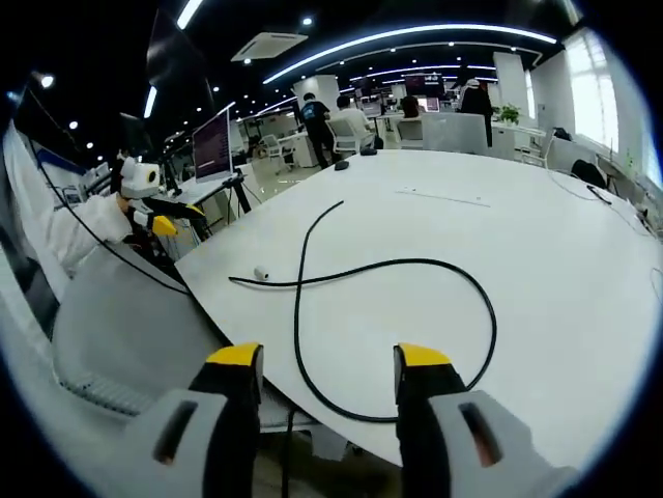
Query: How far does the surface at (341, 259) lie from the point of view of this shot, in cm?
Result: roughly 41.0 centimetres
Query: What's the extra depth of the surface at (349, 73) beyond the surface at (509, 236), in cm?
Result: roughly 442.3 centimetres
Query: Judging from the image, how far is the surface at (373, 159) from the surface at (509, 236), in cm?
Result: roughly 80.1 centimetres
